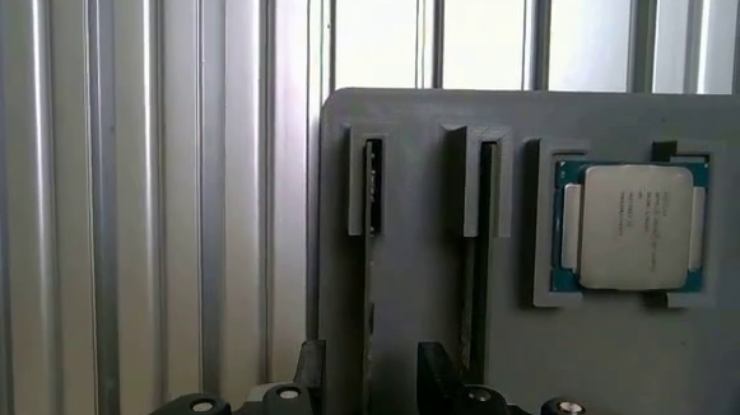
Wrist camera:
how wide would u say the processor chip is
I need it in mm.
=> About 50 millimetres
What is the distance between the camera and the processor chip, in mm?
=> About 167 millimetres
